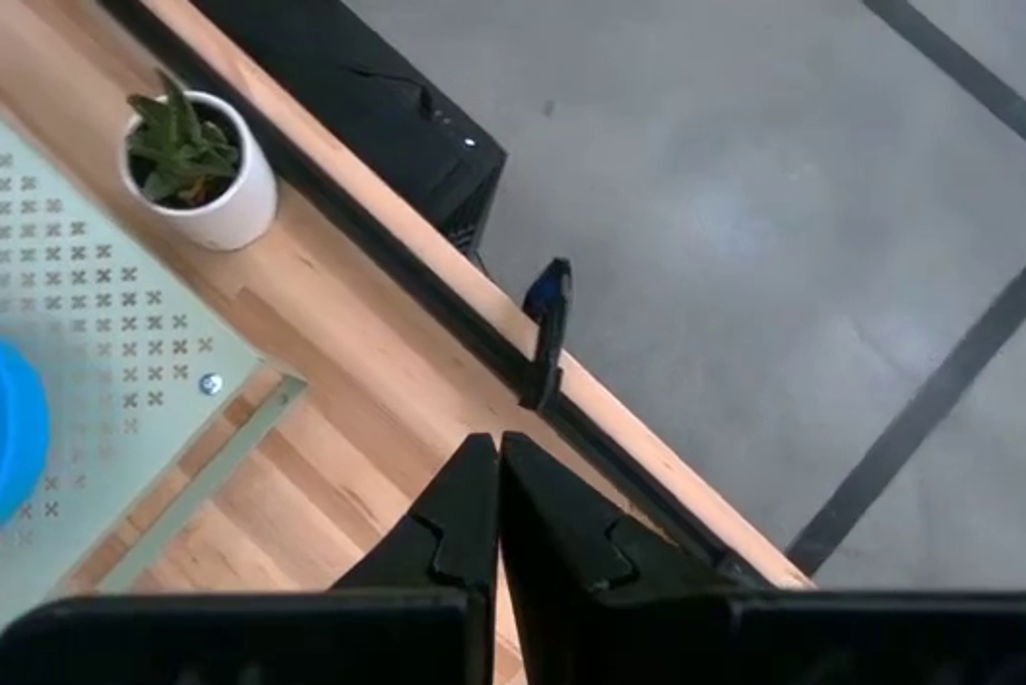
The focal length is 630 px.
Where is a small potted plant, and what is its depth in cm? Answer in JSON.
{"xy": [194, 165], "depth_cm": 35.4}
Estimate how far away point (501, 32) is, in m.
1.334
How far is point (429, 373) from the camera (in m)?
0.420
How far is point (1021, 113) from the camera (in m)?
1.335
